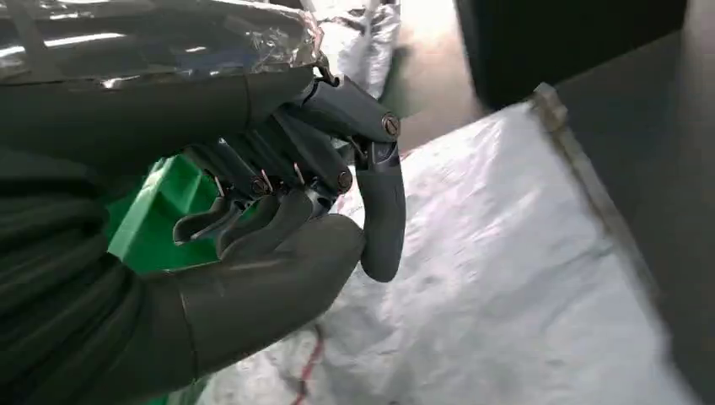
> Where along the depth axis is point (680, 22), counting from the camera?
I'd say 258 millimeters.
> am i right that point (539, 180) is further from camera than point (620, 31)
No.
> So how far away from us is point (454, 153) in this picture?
About 256 millimeters.
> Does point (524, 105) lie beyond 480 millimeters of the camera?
No.
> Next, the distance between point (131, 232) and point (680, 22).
I get 397 millimeters.
